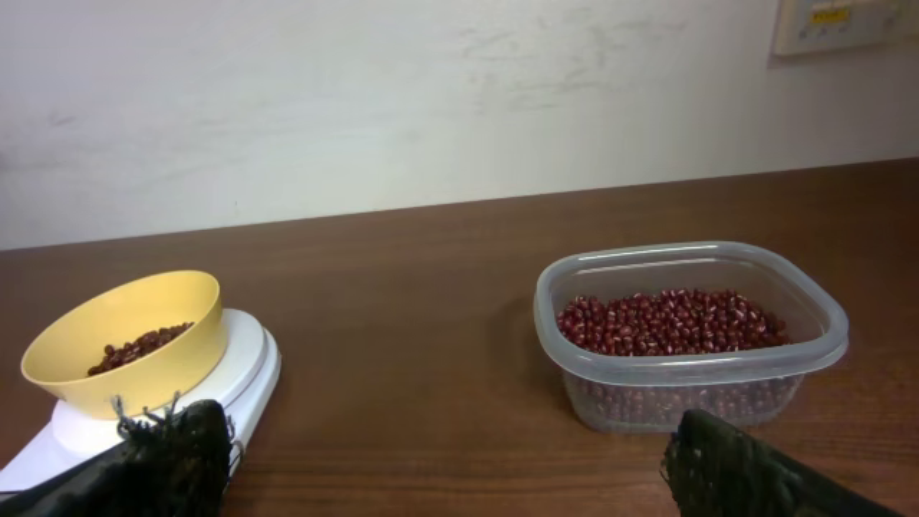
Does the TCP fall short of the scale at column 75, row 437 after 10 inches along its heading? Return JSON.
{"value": false}

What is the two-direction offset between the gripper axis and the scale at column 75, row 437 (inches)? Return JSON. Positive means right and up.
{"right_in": -9.7, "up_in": -6.2}

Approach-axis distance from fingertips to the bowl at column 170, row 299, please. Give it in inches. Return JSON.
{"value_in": 9.7}

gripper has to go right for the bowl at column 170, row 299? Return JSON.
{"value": false}

